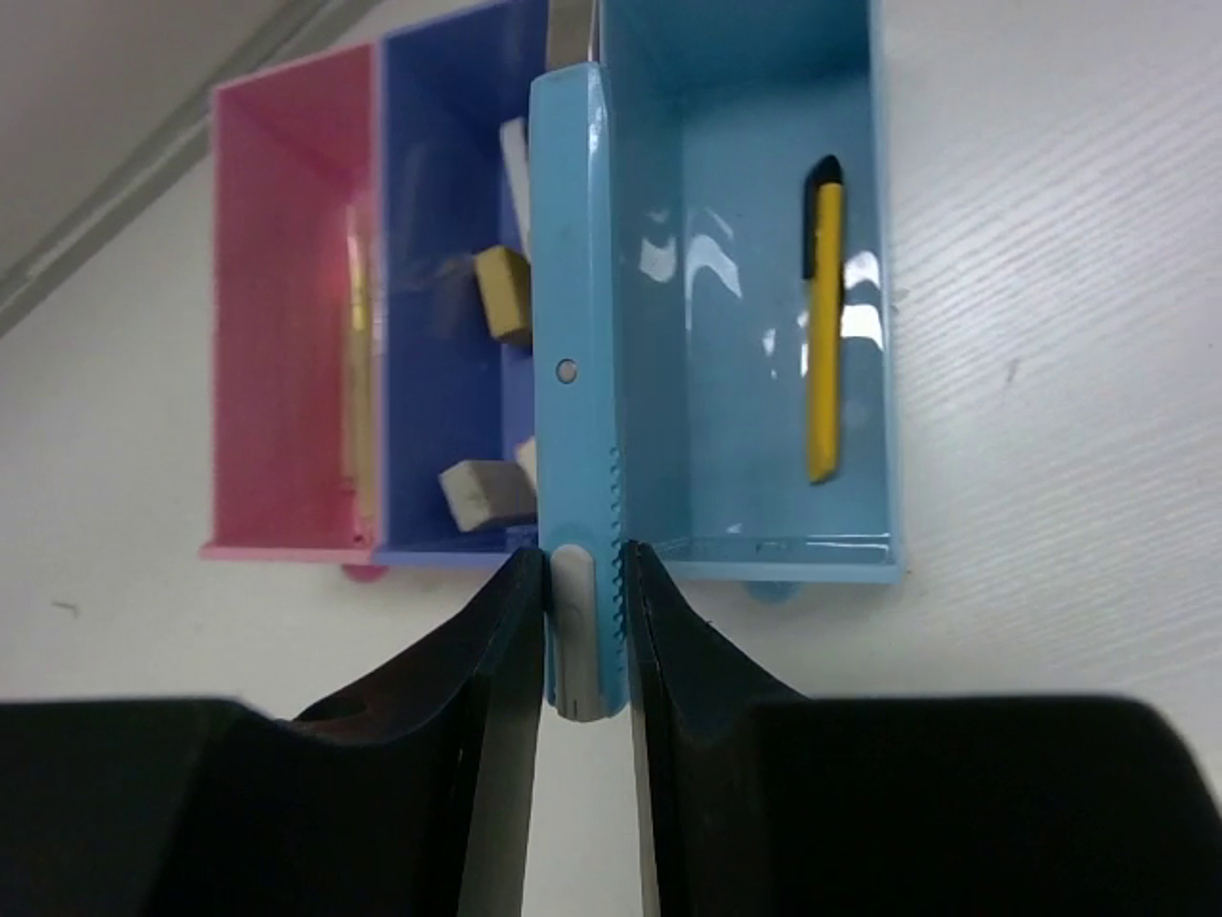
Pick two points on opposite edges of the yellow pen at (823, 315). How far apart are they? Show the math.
Physical size ≈ 10.4 cm
Opposite edges: (823, 159), (823, 478)
Apparent size = 478 − 159 = 319 px
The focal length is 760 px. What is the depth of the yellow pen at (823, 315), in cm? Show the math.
Depth = focal length × physical size ÷ apparent size = 760 × 10.4 ÷ 319 = 24.8 cm
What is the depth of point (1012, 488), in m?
0.227
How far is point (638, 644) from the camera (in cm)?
9.6
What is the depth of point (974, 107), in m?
0.235
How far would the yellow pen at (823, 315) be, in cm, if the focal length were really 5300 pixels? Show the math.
Depth = focal length × physical size ÷ apparent size = 5300 × 10.4 ÷ 319 = 172.8 cm
